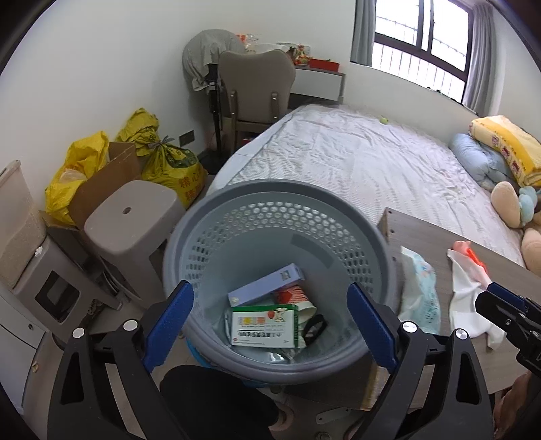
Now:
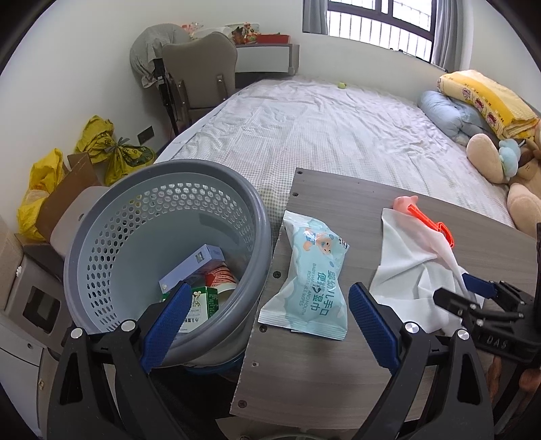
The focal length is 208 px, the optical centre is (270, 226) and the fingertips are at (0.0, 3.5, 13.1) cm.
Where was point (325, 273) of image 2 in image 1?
[433, 293]
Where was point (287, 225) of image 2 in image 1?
[405, 257]
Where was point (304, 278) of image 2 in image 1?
[426, 296]
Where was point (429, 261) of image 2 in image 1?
[477, 287]
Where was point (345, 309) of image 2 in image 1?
[440, 318]
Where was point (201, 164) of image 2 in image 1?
[314, 188]
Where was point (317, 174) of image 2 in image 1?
[402, 215]
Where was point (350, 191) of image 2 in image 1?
[425, 233]
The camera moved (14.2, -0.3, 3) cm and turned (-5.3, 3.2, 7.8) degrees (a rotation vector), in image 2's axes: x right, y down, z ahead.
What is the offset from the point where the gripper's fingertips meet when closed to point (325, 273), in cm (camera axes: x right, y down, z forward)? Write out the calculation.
Same point in image 1: (433, 293)
Lens distortion: too large to triangulate
Depth by eye ~ 16.1 cm
Right of the camera ~ 4.5 cm
Down from the camera ~ 3.8 cm
From the fingertips = (right, down, depth) - fingertips = (4.5, 3.8, 16.1) - (0.0, 3.5, 13.1) = (4.5, 0.3, 3.0) cm
Between the fingers? no
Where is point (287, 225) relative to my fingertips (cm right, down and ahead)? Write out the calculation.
Same point in image 1: (405, 257)
Lens distortion: too large to triangulate
Depth by eye ~ 19.7 cm
Right of the camera = (x - centre x) * depth / focal length = (287 - 270) * 19.7 / 208 = 1.6 cm
Down from the camera = (y - centre y) * depth / focal length = (225 - 226) * 19.7 / 208 = -0.1 cm
From the fingertips = (right, down, depth) - fingertips = (1.6, -0.1, 19.7) - (0.0, 3.5, 13.1) = (1.6, -3.6, 6.6) cm
Between the fingers? no
